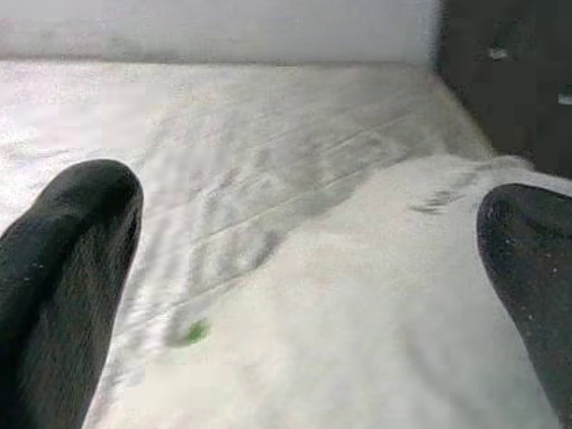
point x=150, y=177 distance to camera (meters) = 0.853
nearest pick (point x=431, y=220, point x=230, y=418) = point x=230, y=418
3D dist point x=150, y=177 to point x=431, y=220 (meters) = 0.517
camera distance point x=197, y=240 minus point x=457, y=202 (meters) = 0.237
point x=124, y=340 ↔ point x=161, y=251 distance (meters) = 0.148
point-to-point distance point x=457, y=202–point x=230, y=418 (meters) = 0.264
depth of point x=161, y=251 (meters) = 0.691
